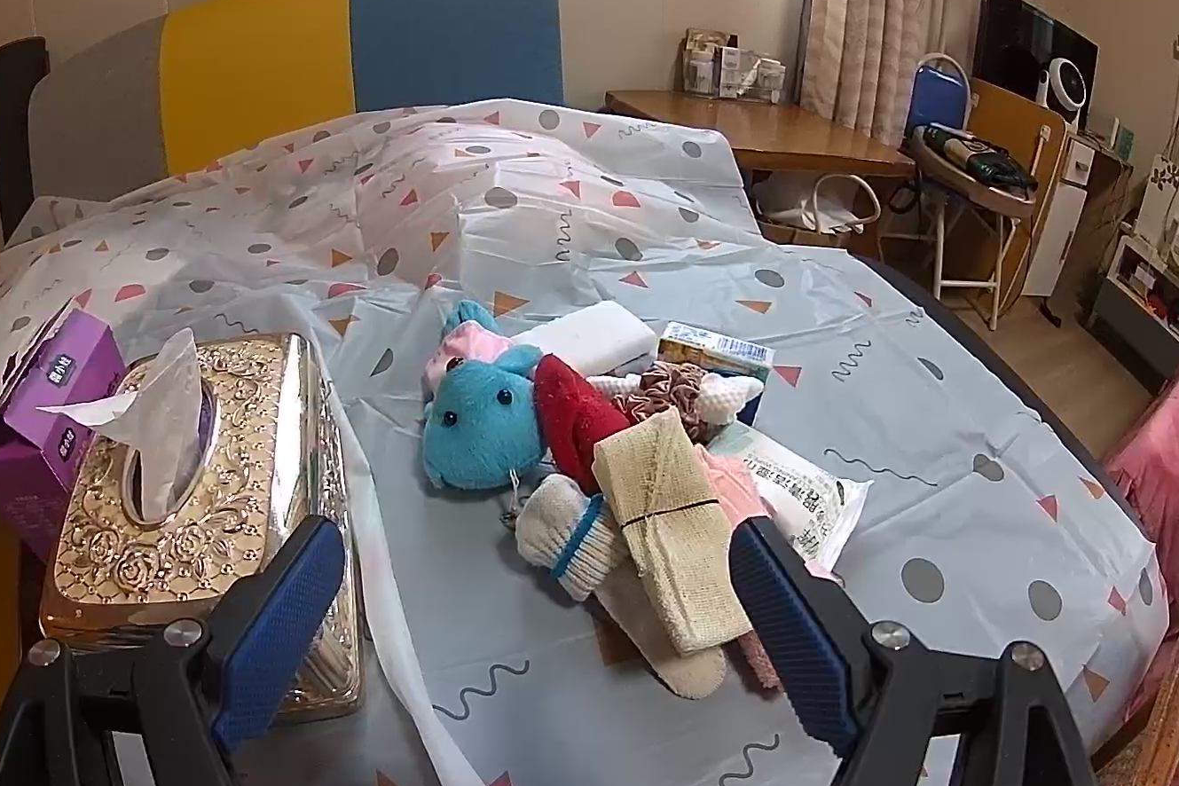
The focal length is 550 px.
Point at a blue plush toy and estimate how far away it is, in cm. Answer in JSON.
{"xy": [481, 420], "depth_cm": 29.1}
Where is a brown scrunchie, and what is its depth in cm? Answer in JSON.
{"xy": [668, 384], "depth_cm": 30.7}
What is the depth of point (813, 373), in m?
0.397
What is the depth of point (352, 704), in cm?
19.4
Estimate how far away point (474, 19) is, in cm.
84.1
